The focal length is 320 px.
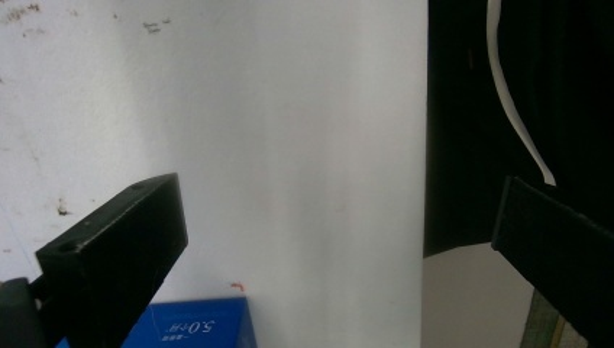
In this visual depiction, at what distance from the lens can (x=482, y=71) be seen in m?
0.291

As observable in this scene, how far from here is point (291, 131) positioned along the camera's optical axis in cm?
20.6

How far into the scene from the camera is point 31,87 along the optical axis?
19.3 cm

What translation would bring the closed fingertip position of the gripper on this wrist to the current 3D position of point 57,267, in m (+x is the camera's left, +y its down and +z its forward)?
(0.055, 0.009, -0.057)

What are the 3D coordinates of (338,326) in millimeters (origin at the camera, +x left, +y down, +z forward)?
(-26, 128, 263)

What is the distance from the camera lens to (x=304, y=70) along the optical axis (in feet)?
0.635

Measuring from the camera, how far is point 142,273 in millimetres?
74

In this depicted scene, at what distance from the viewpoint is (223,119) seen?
0.203 m

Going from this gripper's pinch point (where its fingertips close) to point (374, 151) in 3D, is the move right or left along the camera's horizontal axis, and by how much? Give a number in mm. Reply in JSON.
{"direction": "right", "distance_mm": 36}

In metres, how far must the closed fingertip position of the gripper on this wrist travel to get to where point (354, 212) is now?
0.118

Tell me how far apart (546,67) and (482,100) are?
54 mm

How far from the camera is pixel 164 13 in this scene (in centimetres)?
18.1

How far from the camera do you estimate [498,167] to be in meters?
0.311

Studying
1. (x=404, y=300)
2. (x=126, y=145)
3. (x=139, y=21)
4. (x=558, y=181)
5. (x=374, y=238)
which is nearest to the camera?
(x=139, y=21)

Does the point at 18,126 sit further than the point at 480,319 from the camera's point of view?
No

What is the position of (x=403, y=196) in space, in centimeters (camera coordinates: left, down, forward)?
(-6.8, 1.6, 22.4)

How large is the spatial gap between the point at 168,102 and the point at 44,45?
7.6 centimetres

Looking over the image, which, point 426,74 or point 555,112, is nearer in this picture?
point 426,74

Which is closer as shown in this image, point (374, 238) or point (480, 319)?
point (374, 238)

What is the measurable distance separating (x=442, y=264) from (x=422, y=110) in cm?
80.7

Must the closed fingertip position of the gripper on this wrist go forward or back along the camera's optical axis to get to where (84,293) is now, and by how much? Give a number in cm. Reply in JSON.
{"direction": "back", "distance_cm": 5.5}

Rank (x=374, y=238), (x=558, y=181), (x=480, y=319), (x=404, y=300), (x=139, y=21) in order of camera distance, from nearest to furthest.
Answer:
(x=139, y=21)
(x=374, y=238)
(x=404, y=300)
(x=558, y=181)
(x=480, y=319)

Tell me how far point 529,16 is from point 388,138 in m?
0.165

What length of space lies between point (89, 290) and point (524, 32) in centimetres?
32.7

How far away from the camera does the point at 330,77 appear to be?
0.196 metres

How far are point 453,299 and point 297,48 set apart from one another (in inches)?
38.87

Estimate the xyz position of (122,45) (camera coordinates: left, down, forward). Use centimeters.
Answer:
(11.0, -7.7, 18.6)
